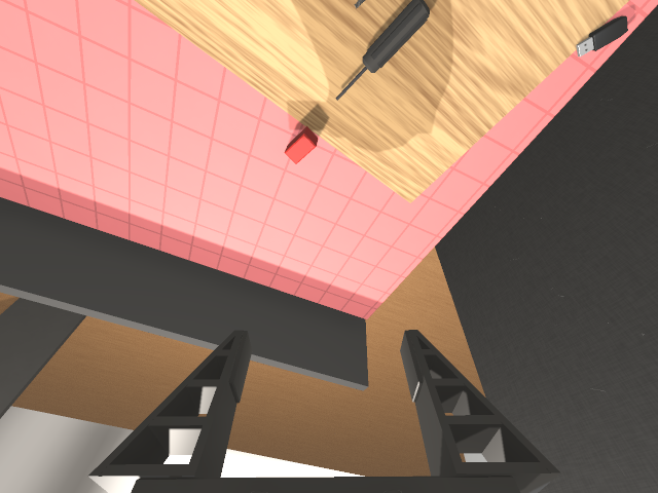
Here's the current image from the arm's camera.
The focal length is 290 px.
Q: I'd like the distance from the camera to the block @ (301, 145).
[a] 35.2 centimetres
[b] 49.9 centimetres
A: a
Q: I'd like the distance from the camera to the USB stick @ (604, 36).
[a] 28.6 centimetres
[b] 6.7 centimetres
[c] 3.3 centimetres
[d] 13.9 centimetres
A: a
Q: I'd like the distance from the camera to the screwdriver @ (393, 38).
[a] 17.2 centimetres
[b] 10.3 centimetres
[c] 28.7 centimetres
[d] 47.9 centimetres
A: c
Q: I'd like the distance from the camera to point (643, 308).
[a] 85.7 centimetres
[b] 169.9 centimetres
[c] 336.8 centimetres
[d] 43.2 centimetres
A: d
Q: I'd like the distance from the camera to point (480, 64).
[a] 31.4 centimetres
[b] 15.8 centimetres
[c] 22.2 centimetres
[d] 11.2 centimetres
A: a
Q: I'd like the distance from the camera to point (460, 351).
[a] 22.5 centimetres
[b] 95.6 centimetres
[c] 46.4 centimetres
[d] 197.1 centimetres
A: d
Q: what is distance of point (519, 89) to the camera
[a] 32.7 centimetres
[b] 23.0 centimetres
A: a
Q: Looking at this photo, what's the depth of point (569, 22)?
[a] 28.8 centimetres
[b] 47.2 centimetres
A: a
